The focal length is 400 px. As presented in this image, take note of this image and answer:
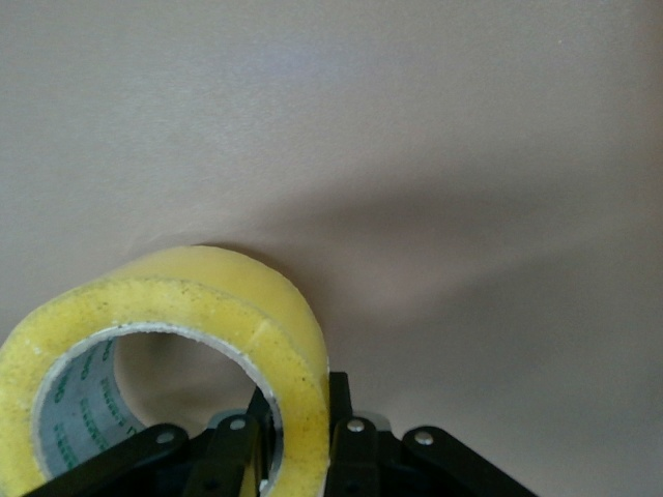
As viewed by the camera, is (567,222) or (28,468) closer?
(28,468)

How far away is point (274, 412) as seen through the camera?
125mm

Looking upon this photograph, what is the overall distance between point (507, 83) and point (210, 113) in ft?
0.413

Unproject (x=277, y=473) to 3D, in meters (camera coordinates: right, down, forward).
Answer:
(-0.018, 0.071, 0.126)

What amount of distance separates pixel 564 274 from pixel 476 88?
0.092 metres

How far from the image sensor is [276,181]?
7.00 inches

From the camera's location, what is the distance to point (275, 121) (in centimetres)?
17.3

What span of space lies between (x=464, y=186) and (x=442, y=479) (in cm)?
11.8

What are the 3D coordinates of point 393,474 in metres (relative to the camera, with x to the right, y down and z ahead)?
(0.016, 0.060, 0.106)

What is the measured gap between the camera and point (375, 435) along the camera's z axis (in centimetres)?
11.4

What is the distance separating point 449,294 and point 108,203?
0.534ft

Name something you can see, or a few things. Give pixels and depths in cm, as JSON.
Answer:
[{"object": "tape", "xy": [155, 312], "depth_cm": 11.7}]

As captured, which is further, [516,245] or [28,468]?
[516,245]

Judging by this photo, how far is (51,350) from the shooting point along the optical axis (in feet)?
0.384

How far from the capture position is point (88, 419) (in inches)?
5.92

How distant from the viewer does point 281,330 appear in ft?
0.403

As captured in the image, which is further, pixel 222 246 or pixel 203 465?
pixel 222 246

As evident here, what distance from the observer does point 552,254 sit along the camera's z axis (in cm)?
17.9
